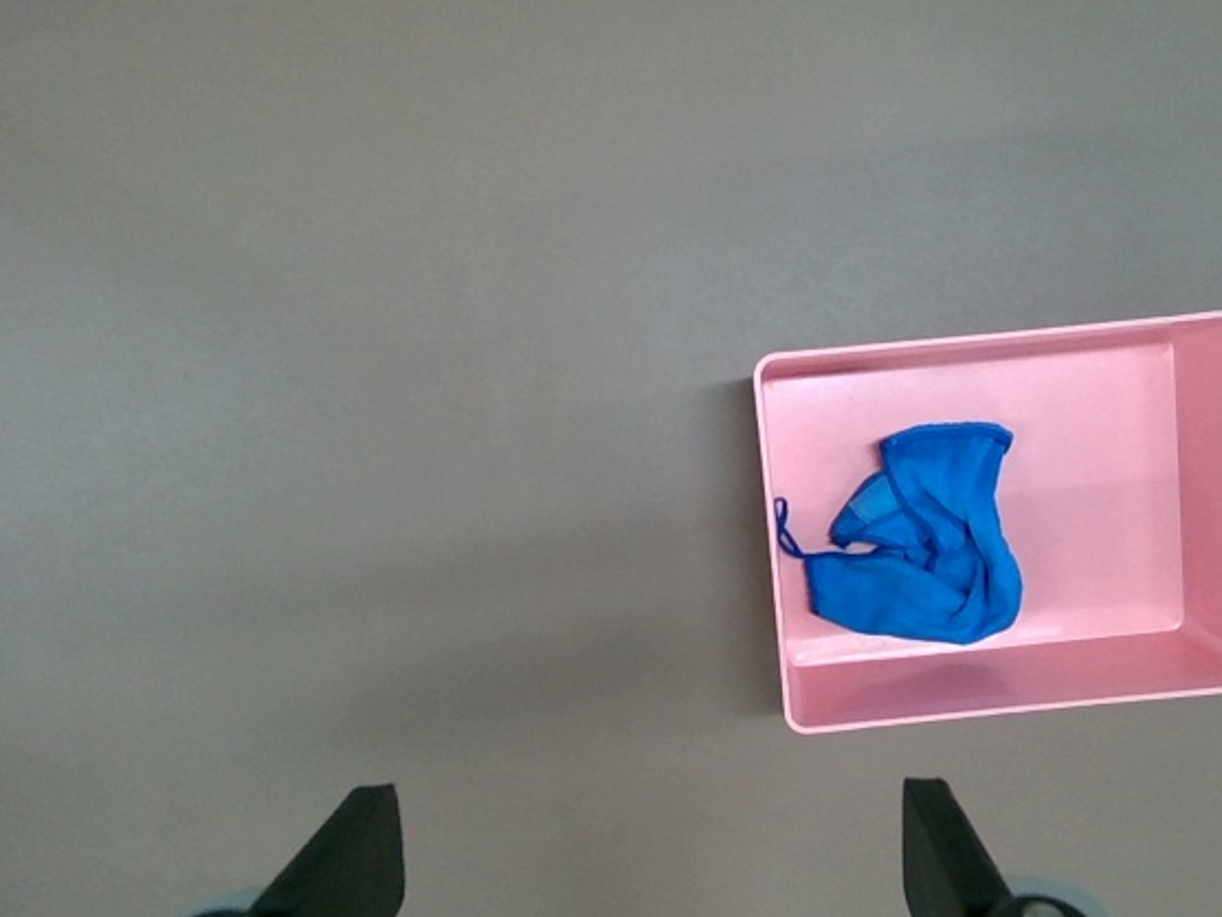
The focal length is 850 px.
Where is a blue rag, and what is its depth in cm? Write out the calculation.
Pixel: (939, 577)
Endpoints: (890, 436), (905, 636)
Apparent size = √((905 - 890)² + (636 - 436)²) = 201 px
Real size ≈ 14.5 cm
Distance from the camera = focal length · real size / apparent size = 850 · 14.5 / 201 = 61.3 cm
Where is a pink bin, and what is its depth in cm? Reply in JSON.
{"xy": [1139, 473], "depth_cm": 62.4}
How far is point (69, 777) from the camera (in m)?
0.659
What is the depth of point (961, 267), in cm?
60.9
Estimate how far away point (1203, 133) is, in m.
0.597
